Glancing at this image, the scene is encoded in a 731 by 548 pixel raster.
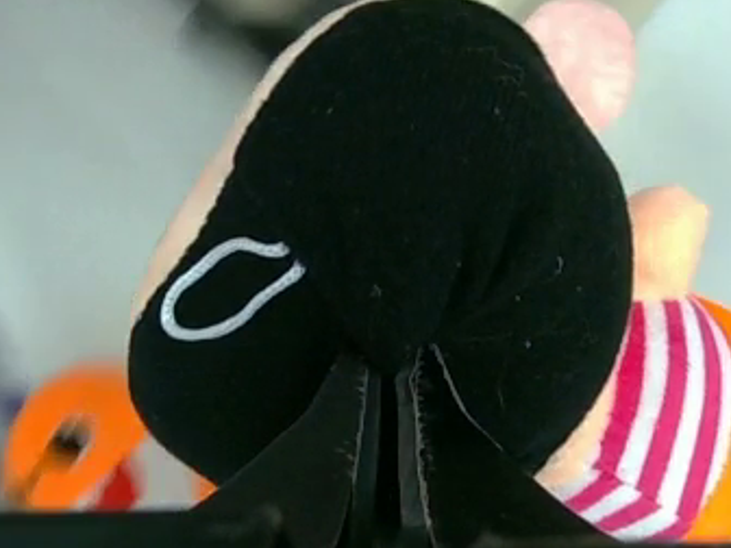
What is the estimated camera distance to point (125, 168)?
22.64 inches

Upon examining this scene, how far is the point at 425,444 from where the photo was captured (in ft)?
0.313

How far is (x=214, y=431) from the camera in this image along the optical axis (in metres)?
0.144

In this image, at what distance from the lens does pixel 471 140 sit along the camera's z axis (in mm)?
141

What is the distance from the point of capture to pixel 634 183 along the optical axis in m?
0.514

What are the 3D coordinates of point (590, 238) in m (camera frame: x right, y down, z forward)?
(0.039, -0.006, 0.145)

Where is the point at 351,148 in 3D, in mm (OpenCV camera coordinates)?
(-2, -21, 144)

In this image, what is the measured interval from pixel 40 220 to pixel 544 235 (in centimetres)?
50.1

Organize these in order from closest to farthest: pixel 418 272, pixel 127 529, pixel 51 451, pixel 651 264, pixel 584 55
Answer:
pixel 127 529, pixel 418 272, pixel 584 55, pixel 651 264, pixel 51 451

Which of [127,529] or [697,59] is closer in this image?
[127,529]

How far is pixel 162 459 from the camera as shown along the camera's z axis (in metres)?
0.442

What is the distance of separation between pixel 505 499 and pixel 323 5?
246 mm

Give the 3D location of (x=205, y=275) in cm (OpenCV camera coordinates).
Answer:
(-2.8, 0.0, 15.0)

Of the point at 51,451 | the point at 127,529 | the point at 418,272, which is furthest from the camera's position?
the point at 51,451

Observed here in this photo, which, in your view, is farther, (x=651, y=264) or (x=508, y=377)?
(x=651, y=264)

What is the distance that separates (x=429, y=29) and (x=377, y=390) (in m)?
0.069

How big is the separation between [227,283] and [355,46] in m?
0.048

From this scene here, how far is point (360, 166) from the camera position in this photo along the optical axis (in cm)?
14.2

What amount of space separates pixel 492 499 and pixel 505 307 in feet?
0.203

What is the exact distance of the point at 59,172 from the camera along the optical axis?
582 mm

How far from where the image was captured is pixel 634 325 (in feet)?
0.632

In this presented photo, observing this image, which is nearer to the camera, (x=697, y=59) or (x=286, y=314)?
(x=286, y=314)

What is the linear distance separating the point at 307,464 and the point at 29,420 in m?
0.397
